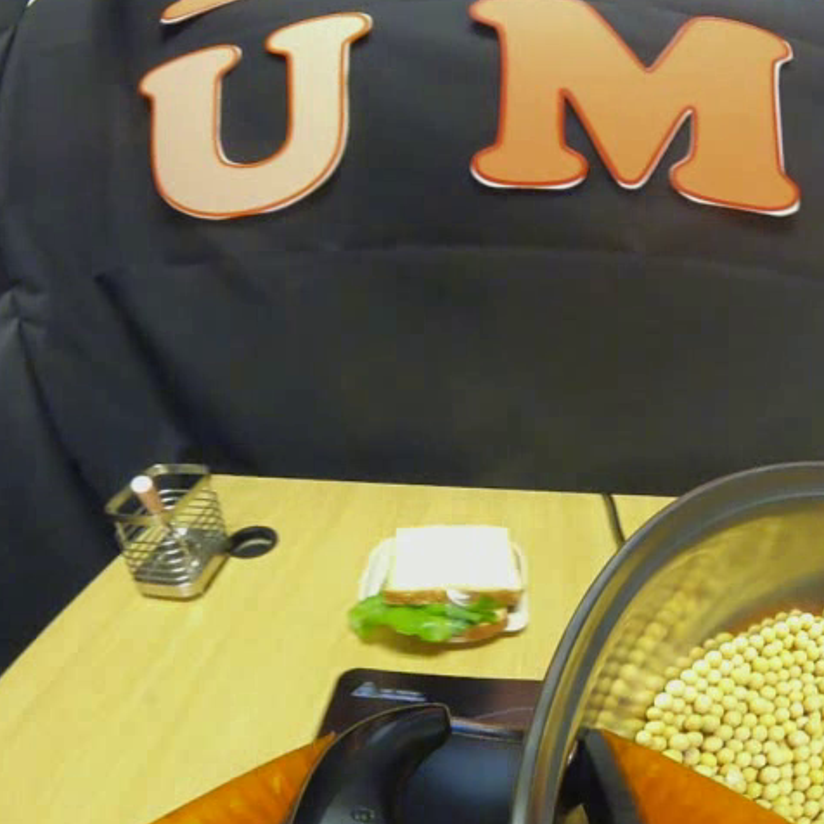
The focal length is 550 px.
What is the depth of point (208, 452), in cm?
76.5
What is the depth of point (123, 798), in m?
0.252
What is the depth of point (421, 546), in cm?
47.4
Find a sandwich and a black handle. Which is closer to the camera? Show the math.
Sandwich: pixel (456, 584), depth ≈ 42.0 cm
Black handle: pixel (340, 817), depth ≈ 9.1 cm
Depths: 9.1 < 42.0
Closer: black handle
